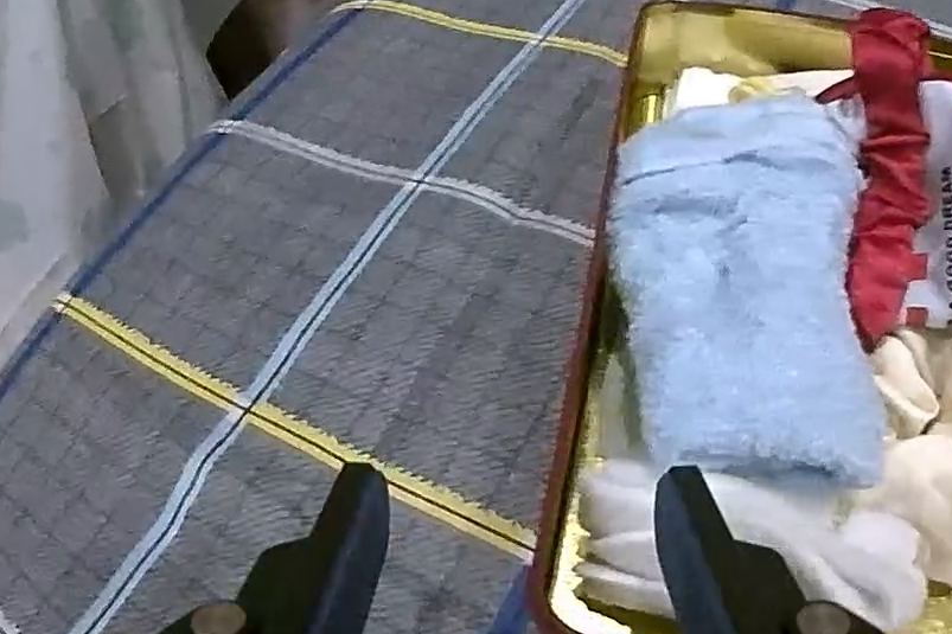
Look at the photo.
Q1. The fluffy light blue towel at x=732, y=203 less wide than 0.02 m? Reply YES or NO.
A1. NO

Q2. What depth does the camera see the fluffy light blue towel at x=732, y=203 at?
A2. 18.8 cm

